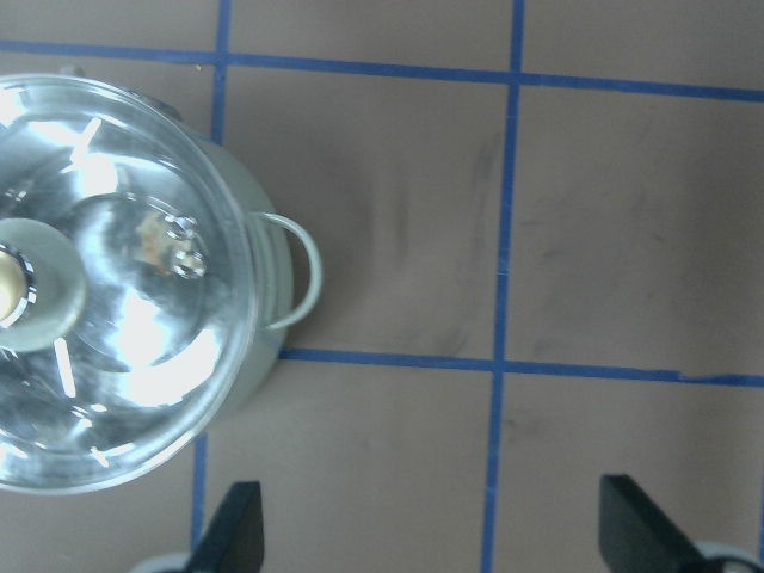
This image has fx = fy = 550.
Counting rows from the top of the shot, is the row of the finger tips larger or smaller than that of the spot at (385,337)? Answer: larger
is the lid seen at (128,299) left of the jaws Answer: yes
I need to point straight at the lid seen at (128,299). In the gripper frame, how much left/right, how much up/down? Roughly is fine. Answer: 8 in to the left, 1 in up
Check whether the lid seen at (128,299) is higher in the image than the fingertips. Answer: yes
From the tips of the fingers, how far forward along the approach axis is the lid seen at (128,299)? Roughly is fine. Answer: approximately 9 in
